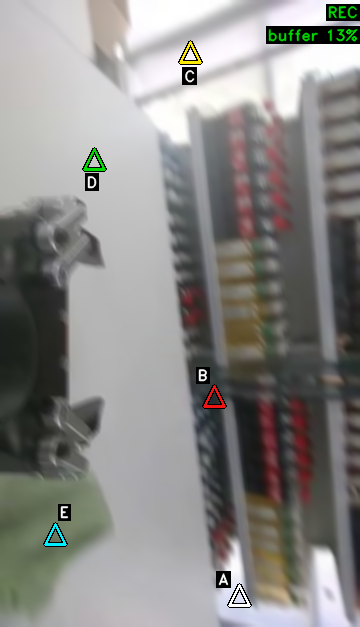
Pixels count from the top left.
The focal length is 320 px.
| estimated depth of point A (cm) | 171.6 |
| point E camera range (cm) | 32.3 |
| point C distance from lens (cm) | 163.7 |
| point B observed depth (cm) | 106.1 |
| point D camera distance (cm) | 43.4 |
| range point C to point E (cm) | 206.2 |
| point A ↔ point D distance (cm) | 218.9 |
